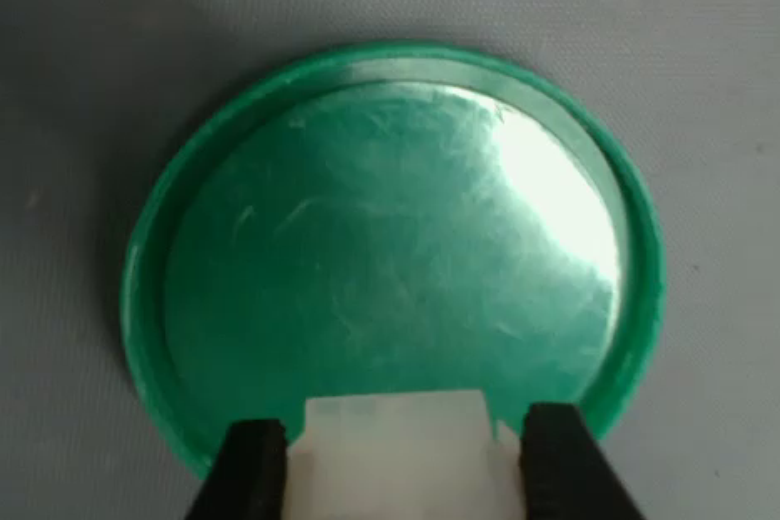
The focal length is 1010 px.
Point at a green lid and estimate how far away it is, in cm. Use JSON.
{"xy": [403, 216], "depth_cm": 16.5}
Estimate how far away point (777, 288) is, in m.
0.178
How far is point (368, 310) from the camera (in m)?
0.171
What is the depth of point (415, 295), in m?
0.170
